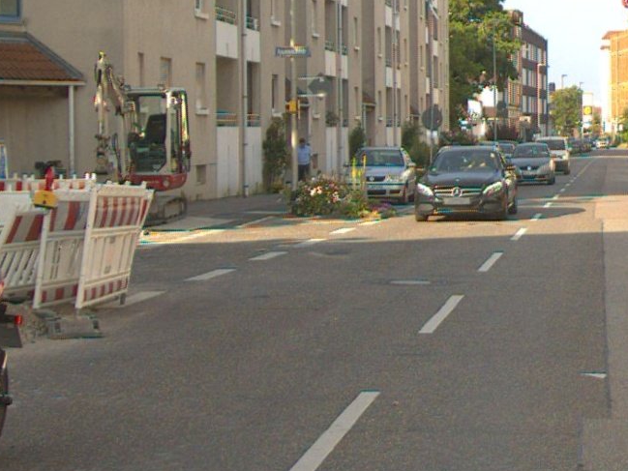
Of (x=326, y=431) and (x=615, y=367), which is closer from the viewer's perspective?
(x=326, y=431)

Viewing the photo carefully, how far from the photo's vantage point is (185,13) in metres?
39.4

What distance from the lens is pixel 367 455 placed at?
763 cm

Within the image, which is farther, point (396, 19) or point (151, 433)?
point (396, 19)

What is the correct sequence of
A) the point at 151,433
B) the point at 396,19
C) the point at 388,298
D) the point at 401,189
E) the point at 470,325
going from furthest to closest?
the point at 396,19 → the point at 401,189 → the point at 388,298 → the point at 470,325 → the point at 151,433

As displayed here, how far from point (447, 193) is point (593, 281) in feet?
45.9

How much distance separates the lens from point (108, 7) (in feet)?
114

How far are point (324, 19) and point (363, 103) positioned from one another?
7.04 m

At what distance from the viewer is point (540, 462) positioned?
24.3 feet

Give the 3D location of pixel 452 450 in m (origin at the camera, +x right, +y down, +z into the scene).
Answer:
(0.68, 1.01, 7.74)

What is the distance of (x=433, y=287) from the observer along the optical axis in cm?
1620

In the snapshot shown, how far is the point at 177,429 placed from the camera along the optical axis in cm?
850

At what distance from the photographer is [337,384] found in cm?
985

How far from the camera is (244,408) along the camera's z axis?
9151 millimetres

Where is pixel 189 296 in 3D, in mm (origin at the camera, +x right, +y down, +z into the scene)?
(-1203, 566, 15871)

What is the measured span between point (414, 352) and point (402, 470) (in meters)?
4.10

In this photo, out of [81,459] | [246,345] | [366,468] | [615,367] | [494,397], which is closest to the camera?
[366,468]

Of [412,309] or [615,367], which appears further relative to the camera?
[412,309]

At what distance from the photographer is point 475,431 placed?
819 cm

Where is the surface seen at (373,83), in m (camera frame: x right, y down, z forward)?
(2.61, -6.47, 70.29)

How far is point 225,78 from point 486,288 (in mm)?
29831

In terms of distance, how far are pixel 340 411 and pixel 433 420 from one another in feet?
1.99

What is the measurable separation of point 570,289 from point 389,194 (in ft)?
75.5
